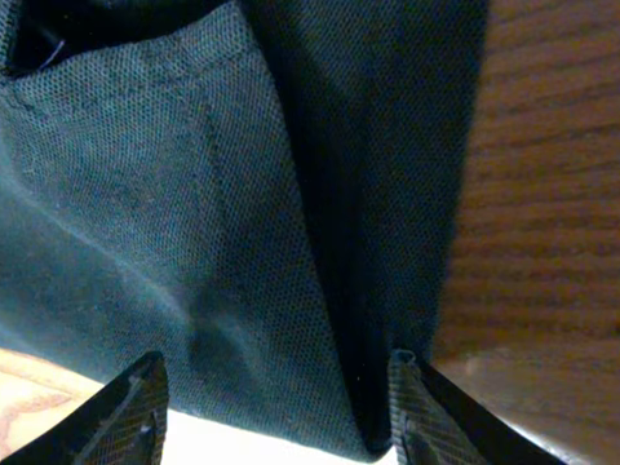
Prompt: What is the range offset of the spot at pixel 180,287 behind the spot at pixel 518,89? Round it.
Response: ~3cm

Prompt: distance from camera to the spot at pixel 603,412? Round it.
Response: ~8cm

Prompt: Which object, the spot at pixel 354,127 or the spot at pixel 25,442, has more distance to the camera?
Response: The spot at pixel 25,442

